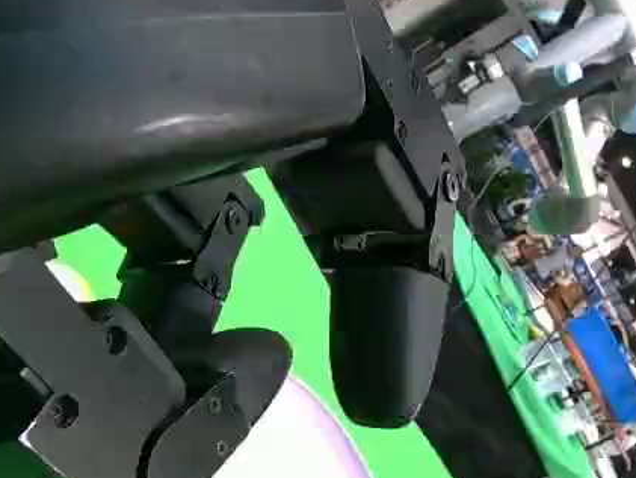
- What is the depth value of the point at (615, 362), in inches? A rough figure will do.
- 42 in
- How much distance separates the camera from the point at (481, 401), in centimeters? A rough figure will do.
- 103 cm
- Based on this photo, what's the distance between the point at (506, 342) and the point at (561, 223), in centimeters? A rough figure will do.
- 76 cm
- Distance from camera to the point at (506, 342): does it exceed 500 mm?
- yes
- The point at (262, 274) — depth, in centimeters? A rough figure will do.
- 51 cm
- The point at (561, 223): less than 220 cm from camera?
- yes
